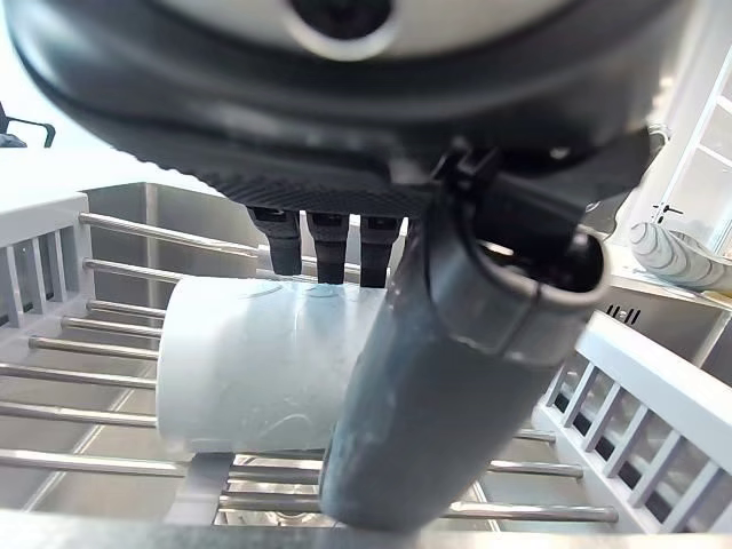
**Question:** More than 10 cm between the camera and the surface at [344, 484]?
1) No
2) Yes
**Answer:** 1

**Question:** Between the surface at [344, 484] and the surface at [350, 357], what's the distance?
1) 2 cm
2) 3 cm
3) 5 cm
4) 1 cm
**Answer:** 3

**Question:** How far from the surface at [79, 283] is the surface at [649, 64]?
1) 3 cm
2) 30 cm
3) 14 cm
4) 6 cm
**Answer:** 2

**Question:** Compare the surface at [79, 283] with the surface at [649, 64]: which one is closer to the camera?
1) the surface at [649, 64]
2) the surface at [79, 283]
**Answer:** 1

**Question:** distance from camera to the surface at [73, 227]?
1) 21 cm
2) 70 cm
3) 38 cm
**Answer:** 1

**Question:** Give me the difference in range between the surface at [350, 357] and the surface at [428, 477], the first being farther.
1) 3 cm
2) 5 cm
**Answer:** 2

